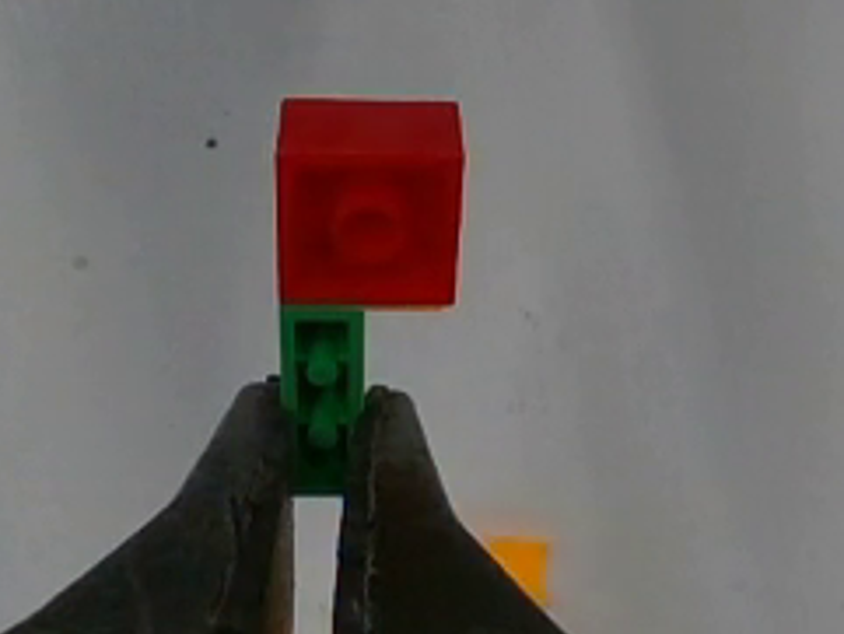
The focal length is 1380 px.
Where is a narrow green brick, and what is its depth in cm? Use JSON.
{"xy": [323, 341], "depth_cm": 13.2}
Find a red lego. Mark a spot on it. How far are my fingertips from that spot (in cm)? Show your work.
Where the fingertips would meet: at (328, 418), depth ≈ 14.9 cm
Red lego: at (369, 183), depth ≈ 11.8 cm
Forward = object depth - fingertip depth = 11.8 - 14.9 = -3.1 cm
Right of the fingertips ≈ 0.5 cm
Down from the fingertips ≈ -2.4 cm
Distance = √(forward² + right² + down²) = √((-3.1)² + 0.5² + (-2.4)²) = 4.0 cm
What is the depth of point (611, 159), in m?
0.341
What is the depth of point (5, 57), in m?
0.319
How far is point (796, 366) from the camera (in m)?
0.352
